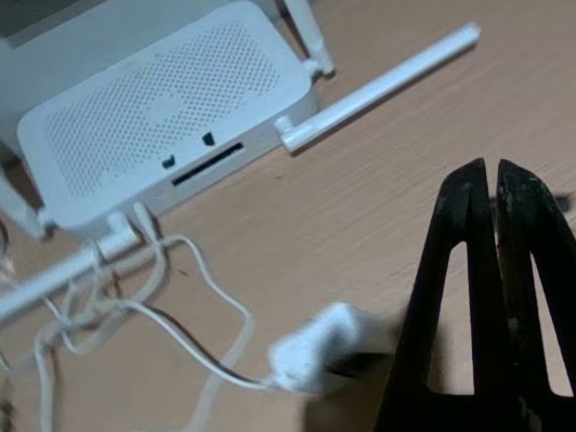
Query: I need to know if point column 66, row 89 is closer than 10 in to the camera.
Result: no
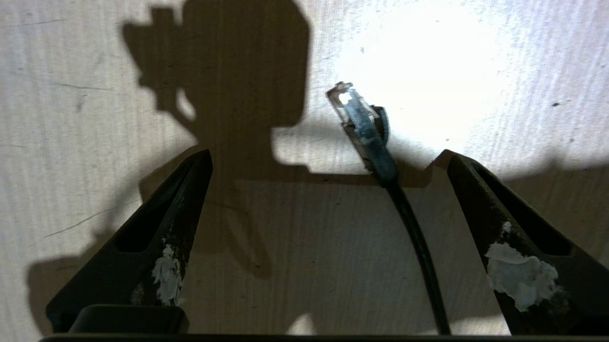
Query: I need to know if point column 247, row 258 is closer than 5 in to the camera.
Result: no
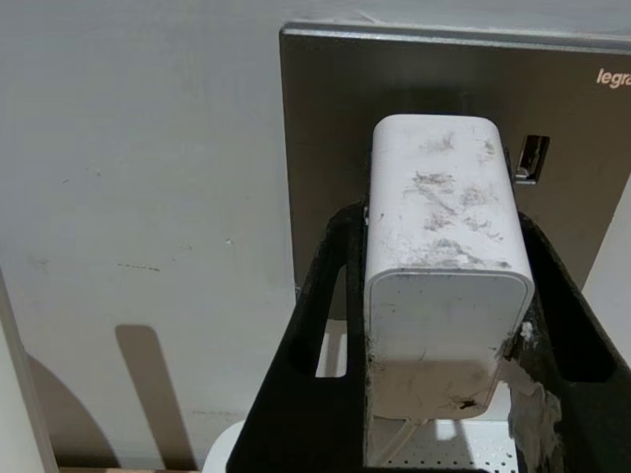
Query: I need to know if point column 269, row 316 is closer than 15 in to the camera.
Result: yes
